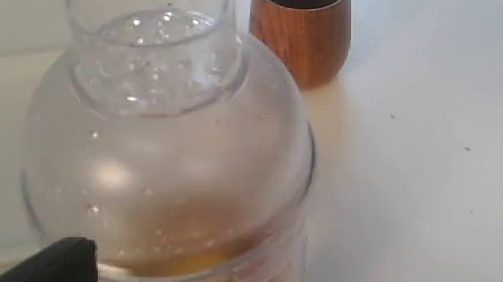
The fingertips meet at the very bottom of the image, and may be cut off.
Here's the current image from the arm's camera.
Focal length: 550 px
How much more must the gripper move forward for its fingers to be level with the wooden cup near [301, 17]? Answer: 10.4 in
